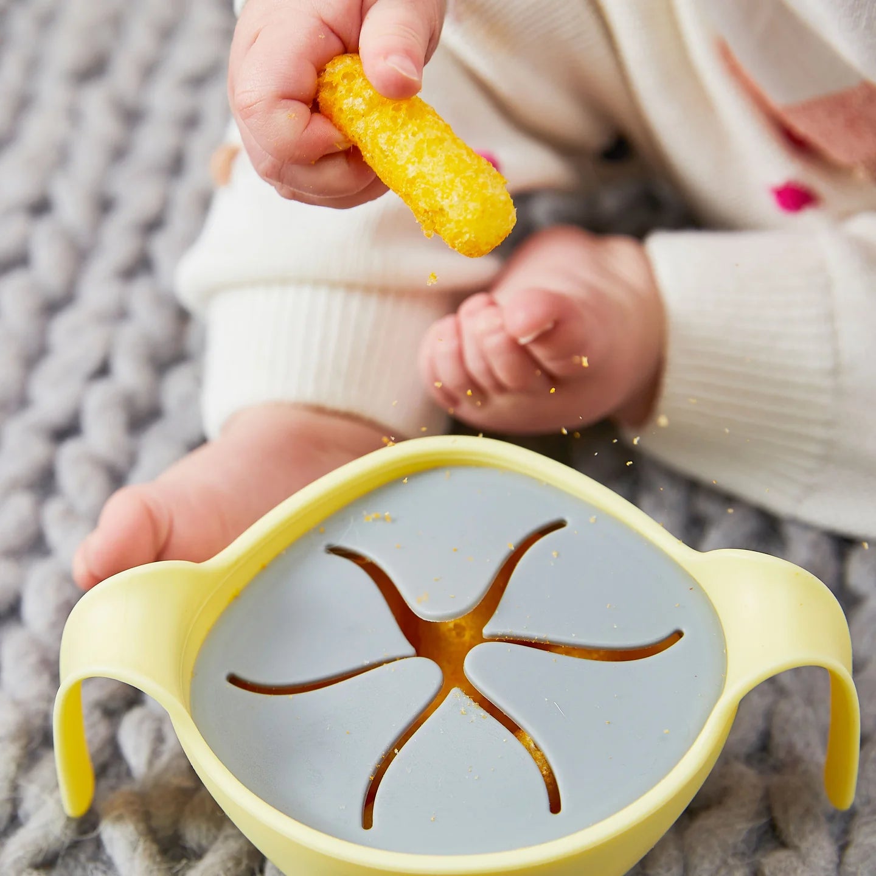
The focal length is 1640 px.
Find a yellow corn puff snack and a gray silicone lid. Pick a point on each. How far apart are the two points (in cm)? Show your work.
Yellow corn puff snack: at (420, 159), depth ~ 34.7 cm
Gray silicone lid: at (502, 676), depth ~ 34.5 cm
Offset across the image ~ 11.0 cm
Depth offset = 34.7 - 34.5 = 0.2 cm
Straight-line distance = sqrt(offset across the image**2 + depth offset**2) = sqrt(11.0**2 + 0.2**2) = 11.0 cm
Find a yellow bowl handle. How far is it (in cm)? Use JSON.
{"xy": [785, 641], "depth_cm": 33.7}
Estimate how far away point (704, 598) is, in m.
0.36
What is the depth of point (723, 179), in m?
0.49
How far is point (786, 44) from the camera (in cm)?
46.5
